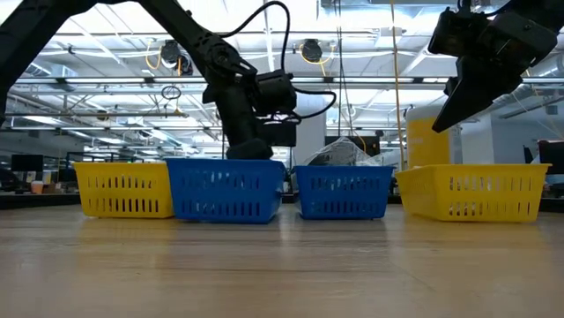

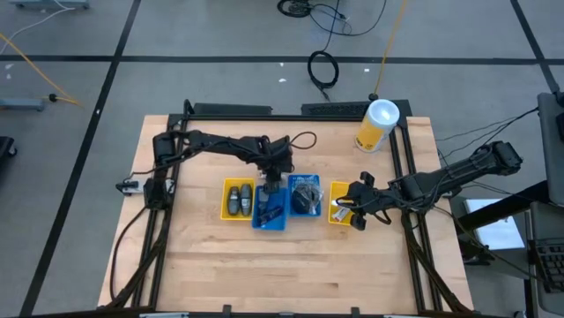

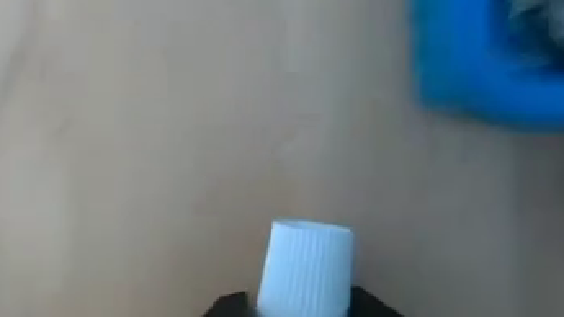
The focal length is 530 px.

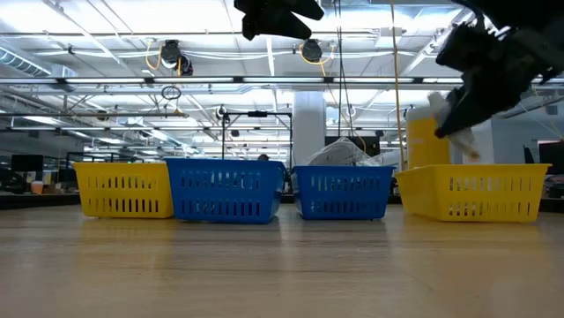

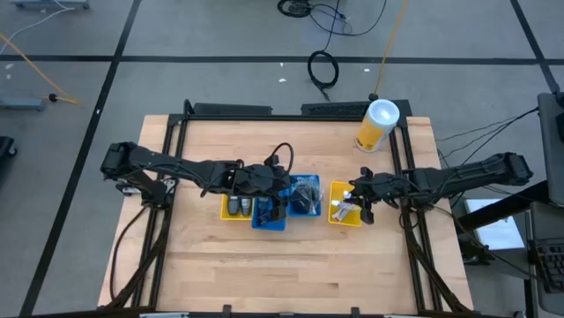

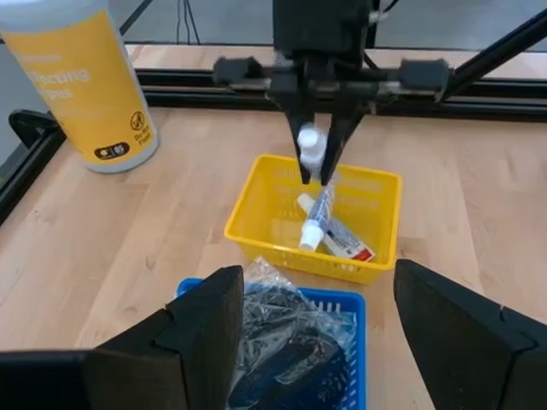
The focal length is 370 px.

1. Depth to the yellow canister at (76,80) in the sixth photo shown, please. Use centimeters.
37.9
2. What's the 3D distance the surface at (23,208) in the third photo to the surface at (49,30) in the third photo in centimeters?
3.6
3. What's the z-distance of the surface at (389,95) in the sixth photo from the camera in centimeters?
27.2
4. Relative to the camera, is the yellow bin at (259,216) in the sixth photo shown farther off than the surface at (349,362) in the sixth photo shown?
Yes.
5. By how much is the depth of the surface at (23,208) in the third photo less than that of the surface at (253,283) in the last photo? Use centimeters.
18.3
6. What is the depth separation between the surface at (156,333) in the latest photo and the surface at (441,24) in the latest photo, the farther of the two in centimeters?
225.3
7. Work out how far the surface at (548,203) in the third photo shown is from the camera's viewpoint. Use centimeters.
11.0
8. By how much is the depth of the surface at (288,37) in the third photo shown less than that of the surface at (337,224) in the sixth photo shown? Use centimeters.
26.6
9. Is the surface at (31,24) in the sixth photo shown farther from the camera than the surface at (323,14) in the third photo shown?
Yes.
